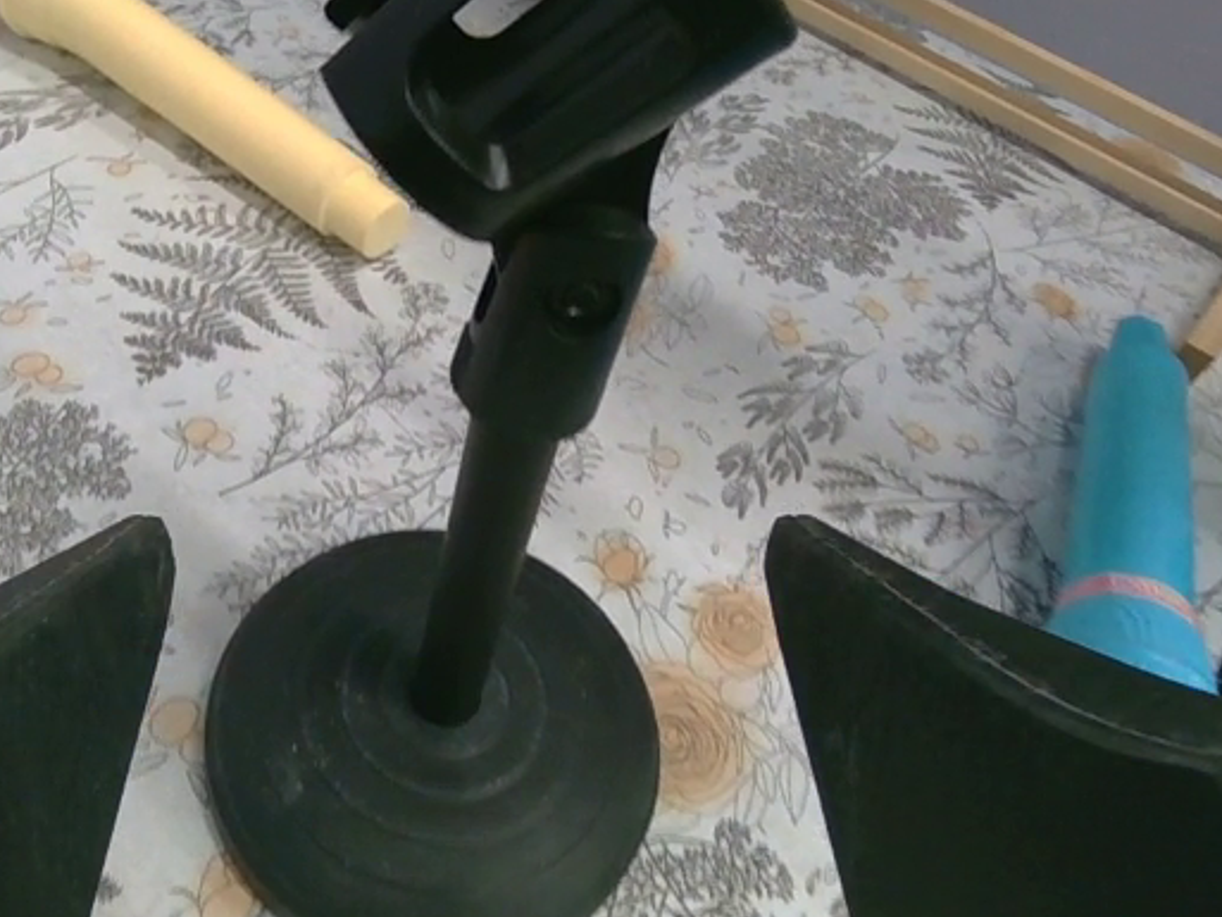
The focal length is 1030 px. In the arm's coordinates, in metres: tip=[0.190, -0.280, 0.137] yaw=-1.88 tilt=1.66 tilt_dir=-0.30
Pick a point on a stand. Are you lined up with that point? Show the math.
Stand: at (429, 756)
Spot straight below the gripper: (393, 823)
Error right in the image ≈ 0.008 m
Error up in the image ≈ 0.015 m
Image right, in the arm's axes = (cos(yaw), sin(yaw)) = (cos(-1.88), sin(-1.88)) = (-0.304, -0.953)
Image up, in the arm's axes = (-sin(yaw), cos(yaw)) = (0.953, -0.304)
Move = error right * image right + error up * image up = 0.008 * (-0.304, -0.953) + 0.015 * (0.953, -0.304) = (0.012, -0.012) m
New position = tip + move = (0.190, -0.280) + (0.012, -0.012) = (0.202, -0.292) m
Length of the move = sqrt(0.012^2 + (-0.012)^2) = 0.017 m
Lined up (within 0.02 m)? 0.017 < 0.02, so yes
